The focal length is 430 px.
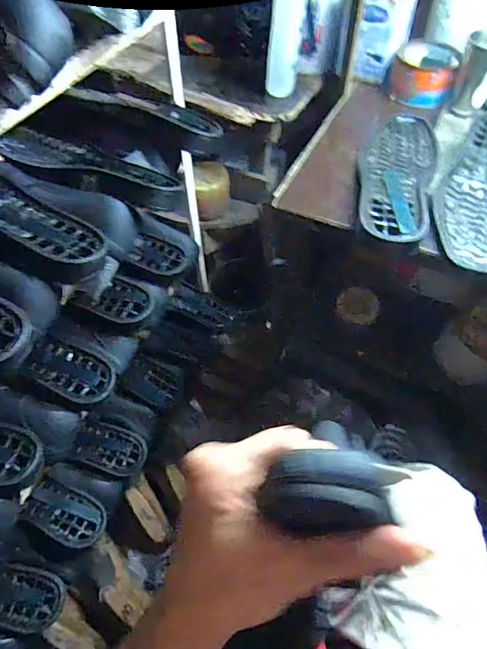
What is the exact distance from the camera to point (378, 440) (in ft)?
3.228

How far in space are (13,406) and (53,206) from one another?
0.285m

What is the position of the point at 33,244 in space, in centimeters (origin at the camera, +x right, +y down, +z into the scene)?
(-22.8, -8.7, 46.5)

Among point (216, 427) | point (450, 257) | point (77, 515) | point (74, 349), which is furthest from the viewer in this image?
point (216, 427)

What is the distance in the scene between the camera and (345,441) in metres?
0.997

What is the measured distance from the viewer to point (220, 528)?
21.9 centimetres

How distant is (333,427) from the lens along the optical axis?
1.015 m

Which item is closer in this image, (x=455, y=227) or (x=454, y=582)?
(x=454, y=582)

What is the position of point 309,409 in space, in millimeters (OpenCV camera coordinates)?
(160, 205, 1030)

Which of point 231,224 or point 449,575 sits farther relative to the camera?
point 231,224

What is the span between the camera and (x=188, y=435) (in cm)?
97.8

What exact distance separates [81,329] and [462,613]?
0.596 meters

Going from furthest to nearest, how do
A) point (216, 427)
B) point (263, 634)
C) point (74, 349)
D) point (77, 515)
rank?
point (216, 427) → point (77, 515) → point (74, 349) → point (263, 634)

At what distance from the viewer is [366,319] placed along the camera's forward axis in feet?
3.157

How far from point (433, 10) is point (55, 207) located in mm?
718

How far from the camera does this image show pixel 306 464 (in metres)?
0.211

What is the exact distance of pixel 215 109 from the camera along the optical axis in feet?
2.427

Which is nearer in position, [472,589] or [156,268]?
[472,589]

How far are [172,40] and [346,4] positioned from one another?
324 millimetres

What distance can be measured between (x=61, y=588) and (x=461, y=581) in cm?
59.9

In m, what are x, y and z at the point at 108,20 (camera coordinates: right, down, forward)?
(-0.133, -0.299, 0.421)

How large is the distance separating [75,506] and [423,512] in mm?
549

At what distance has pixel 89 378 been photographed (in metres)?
0.625
